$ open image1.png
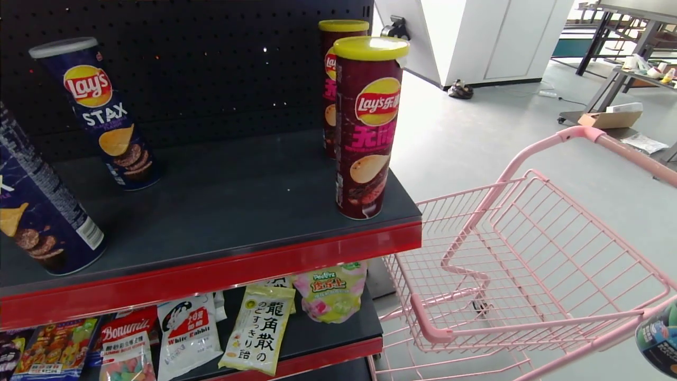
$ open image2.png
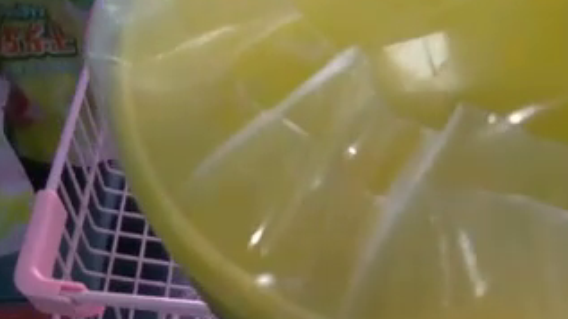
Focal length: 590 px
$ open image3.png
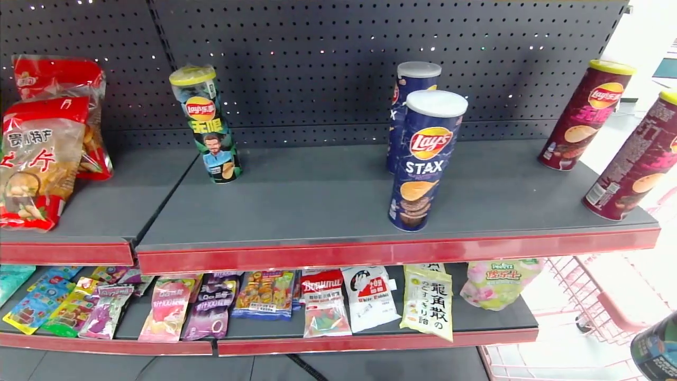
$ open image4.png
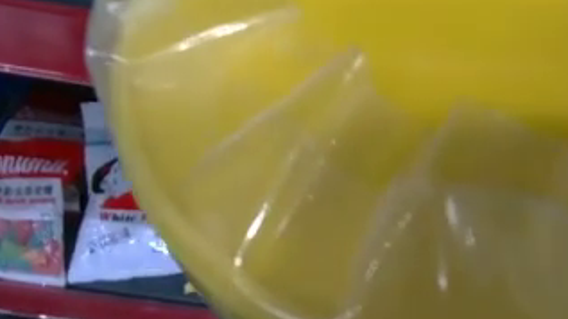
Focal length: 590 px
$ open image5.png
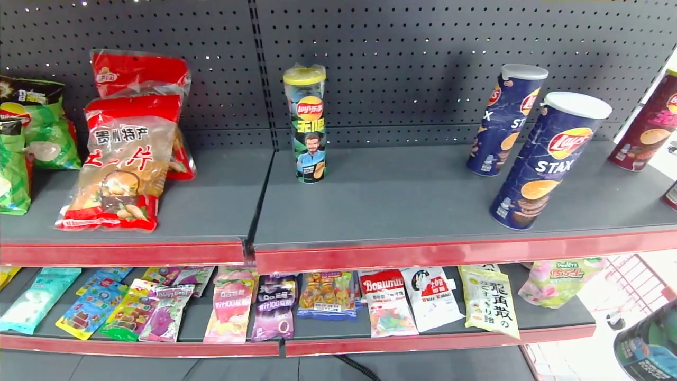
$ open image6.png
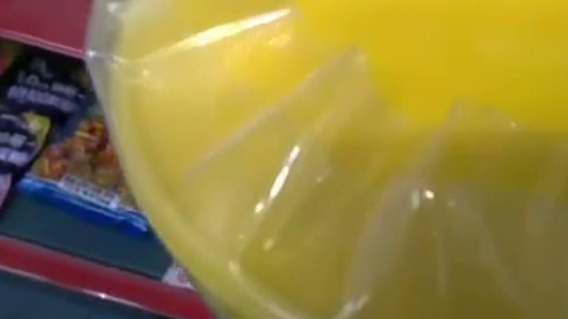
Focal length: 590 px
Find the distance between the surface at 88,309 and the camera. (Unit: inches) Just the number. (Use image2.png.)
15.6
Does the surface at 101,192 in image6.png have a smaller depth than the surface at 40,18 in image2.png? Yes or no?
No.
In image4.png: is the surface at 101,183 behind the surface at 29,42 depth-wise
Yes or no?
Yes.
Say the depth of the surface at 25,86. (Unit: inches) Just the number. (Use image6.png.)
33.7
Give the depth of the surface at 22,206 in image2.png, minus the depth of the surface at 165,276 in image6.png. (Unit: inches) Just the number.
-4.2
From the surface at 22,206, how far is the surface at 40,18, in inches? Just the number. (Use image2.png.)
7.0
